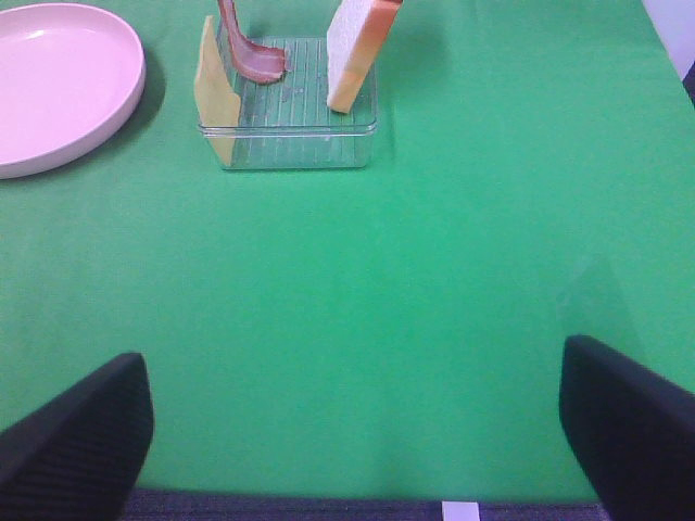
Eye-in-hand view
The gripper should point straight at the bacon strip near (256,62). How far must it move in each in-plane direction? Use centimeters. Tell me briefly. Approximately 7.5 centimeters left and 4.6 centimeters up.
What distance along the pointing axis separates the jaws from the bacon strip near (256,62)? Use centimeters. Tell me briefly. 42.7 centimeters from the fingertips.
